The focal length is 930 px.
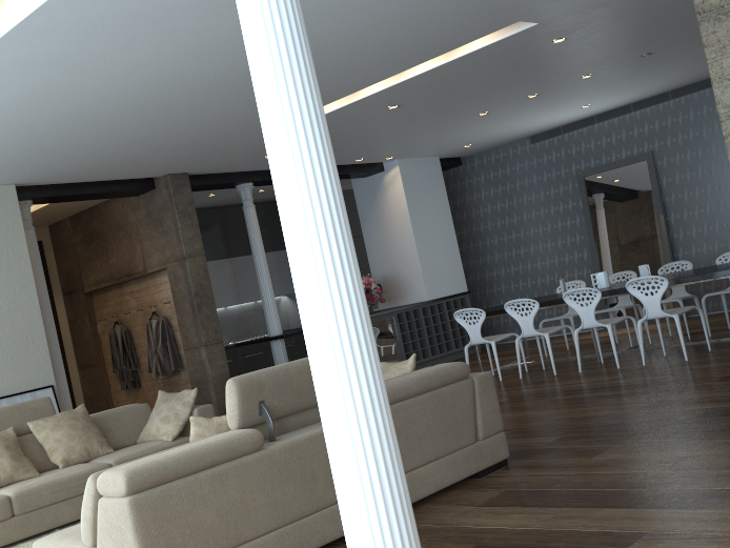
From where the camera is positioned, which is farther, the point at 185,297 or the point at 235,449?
the point at 185,297

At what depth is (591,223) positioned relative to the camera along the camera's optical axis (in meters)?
13.2

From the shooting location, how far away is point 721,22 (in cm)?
364

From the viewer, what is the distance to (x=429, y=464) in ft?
17.1

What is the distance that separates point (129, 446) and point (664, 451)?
14.6 ft

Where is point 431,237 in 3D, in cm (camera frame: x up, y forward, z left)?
(53, 1351, -97)

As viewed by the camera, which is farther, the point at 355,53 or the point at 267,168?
the point at 267,168

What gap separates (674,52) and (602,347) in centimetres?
351

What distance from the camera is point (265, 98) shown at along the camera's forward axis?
2331 mm

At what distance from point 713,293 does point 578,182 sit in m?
3.95

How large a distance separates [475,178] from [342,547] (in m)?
10.5

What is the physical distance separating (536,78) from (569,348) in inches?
150

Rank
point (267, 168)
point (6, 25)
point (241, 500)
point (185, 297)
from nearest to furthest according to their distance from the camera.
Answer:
point (241, 500) → point (6, 25) → point (185, 297) → point (267, 168)

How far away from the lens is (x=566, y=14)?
23.4ft

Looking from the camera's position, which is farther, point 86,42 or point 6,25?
point 86,42

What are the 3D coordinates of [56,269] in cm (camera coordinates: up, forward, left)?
(6, 1254, 412)

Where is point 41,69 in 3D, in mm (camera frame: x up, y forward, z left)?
(1270, 5839, 2011)

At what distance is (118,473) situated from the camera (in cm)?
397

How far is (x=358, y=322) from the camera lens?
2315 millimetres

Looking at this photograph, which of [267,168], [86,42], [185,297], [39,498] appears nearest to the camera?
[86,42]

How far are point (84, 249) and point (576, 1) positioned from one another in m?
7.48

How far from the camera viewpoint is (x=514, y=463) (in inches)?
226

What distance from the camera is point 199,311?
34.5ft
